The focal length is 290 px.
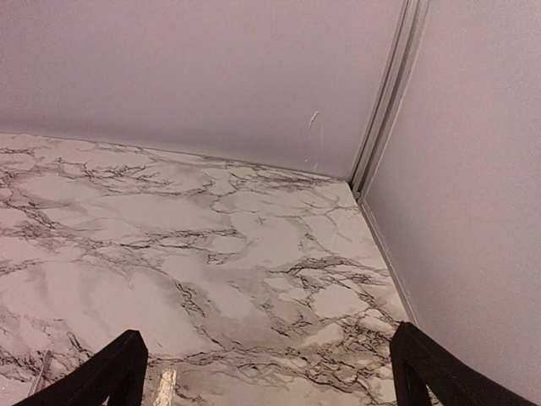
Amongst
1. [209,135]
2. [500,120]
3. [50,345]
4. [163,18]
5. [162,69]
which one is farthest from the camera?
[209,135]

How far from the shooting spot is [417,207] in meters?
0.354

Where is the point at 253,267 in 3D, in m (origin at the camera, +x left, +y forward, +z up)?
(0.011, 0.278, -0.065)

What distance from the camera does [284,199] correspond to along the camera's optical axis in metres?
0.398

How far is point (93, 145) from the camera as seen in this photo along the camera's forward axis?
1.398ft

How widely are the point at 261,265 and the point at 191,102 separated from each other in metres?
0.301

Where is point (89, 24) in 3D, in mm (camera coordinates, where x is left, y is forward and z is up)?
(289, 360, 292)

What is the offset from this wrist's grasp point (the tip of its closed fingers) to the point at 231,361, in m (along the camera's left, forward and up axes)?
(0.026, 0.096, -0.066)

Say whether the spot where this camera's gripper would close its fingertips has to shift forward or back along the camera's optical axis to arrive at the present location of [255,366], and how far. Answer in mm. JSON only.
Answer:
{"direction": "forward", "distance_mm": 96}

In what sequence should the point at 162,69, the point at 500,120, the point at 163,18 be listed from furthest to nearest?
the point at 162,69 → the point at 163,18 → the point at 500,120

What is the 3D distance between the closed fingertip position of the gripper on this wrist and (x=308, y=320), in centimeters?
15.5

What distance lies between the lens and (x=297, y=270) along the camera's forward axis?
28.7cm

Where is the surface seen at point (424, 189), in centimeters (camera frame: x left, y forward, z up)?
(-21.0, 34.1, 1.6)

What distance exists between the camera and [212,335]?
0.206 m

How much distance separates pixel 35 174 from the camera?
12.72 inches

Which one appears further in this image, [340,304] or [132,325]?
[340,304]

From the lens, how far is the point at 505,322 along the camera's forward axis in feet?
0.569

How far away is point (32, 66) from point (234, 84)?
1.288 ft

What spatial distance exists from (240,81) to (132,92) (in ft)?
0.601

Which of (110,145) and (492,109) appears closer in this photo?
(492,109)

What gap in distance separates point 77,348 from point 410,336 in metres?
0.212

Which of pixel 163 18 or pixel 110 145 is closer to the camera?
pixel 163 18

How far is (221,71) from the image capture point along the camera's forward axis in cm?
42.3

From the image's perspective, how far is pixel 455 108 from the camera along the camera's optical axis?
28.8cm

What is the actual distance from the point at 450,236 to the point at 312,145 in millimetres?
283

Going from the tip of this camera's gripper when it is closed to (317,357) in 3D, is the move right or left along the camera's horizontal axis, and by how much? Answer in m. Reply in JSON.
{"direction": "right", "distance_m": 0.040}

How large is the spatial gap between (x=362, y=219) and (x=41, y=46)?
0.618 m
